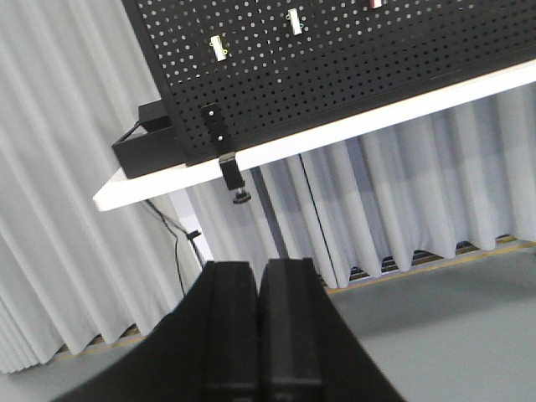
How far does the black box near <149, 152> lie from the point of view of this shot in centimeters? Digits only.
76.5

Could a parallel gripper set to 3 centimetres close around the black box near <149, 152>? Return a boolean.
False

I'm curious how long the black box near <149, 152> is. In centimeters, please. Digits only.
11.1

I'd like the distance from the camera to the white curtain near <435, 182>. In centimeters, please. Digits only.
144.7

